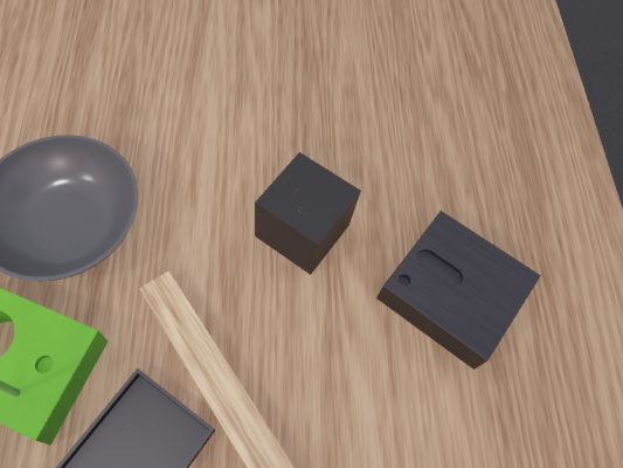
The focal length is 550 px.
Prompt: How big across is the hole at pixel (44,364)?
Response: 1.2 centimeters

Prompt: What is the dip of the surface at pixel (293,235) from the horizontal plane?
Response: 89 degrees

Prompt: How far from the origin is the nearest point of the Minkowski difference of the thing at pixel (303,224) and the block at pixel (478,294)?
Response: 5.0 centimeters

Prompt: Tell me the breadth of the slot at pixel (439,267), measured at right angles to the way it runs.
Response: 1.6 centimeters

